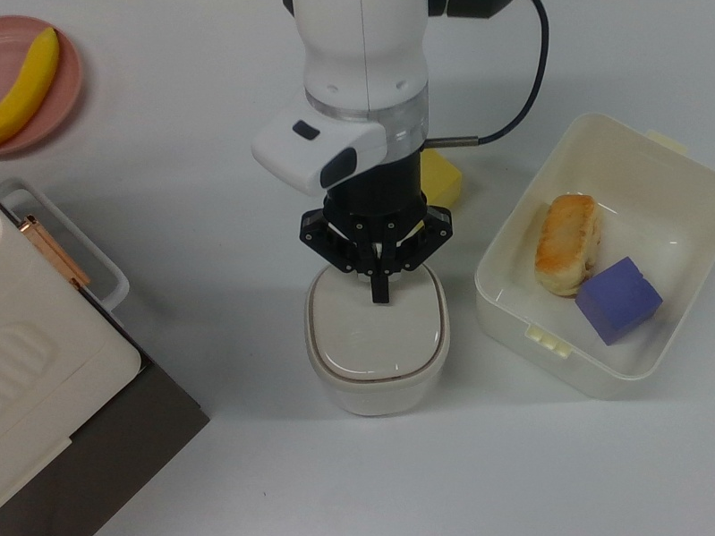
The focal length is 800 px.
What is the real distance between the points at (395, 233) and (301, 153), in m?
0.136
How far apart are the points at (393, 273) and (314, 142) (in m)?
0.185
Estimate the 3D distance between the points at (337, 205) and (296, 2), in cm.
16.5
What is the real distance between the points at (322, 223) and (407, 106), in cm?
15.3
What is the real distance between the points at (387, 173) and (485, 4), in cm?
14.4
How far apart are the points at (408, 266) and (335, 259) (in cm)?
6.2
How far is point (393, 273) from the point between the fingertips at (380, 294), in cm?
4.4
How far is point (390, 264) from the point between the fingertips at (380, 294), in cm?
5.4
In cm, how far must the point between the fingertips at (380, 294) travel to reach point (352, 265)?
5.7
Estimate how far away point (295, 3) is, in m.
0.503
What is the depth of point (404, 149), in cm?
56.7
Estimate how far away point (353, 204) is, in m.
0.600
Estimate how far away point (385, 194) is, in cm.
59.2
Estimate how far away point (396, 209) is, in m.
0.607
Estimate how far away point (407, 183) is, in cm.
60.1
